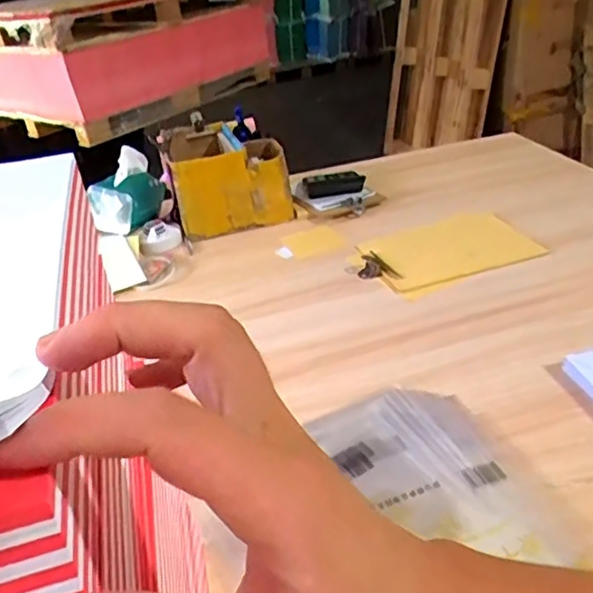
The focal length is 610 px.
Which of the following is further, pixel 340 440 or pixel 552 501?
pixel 340 440

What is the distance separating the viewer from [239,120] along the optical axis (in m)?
1.24

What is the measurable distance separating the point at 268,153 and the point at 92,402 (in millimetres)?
1081

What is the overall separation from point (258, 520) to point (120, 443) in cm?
4.0

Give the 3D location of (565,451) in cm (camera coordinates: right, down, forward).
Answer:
(27.5, 15.8, 62.2)

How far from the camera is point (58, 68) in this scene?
2268 mm

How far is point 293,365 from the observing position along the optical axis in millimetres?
825

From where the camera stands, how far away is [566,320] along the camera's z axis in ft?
2.61

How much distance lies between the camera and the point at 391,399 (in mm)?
708

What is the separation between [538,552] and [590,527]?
5.4 cm

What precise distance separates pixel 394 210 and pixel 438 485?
634mm

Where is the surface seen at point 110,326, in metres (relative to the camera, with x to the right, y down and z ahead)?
(-0.052, 0.008, 0.170)

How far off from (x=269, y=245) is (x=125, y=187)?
10.96 inches

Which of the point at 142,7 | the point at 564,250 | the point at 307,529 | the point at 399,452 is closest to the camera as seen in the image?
the point at 307,529

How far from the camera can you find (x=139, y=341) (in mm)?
172

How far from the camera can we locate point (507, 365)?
0.74 meters

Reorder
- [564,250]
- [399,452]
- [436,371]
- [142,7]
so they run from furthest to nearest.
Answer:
1. [142,7]
2. [564,250]
3. [436,371]
4. [399,452]

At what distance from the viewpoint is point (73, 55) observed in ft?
7.31

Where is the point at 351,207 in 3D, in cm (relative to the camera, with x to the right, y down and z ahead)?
(10.3, -16.7, 114.2)

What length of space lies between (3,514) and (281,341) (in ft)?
2.44

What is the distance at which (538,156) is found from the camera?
4.195 feet

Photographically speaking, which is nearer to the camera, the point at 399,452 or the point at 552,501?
the point at 552,501

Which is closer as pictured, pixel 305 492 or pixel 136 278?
pixel 305 492
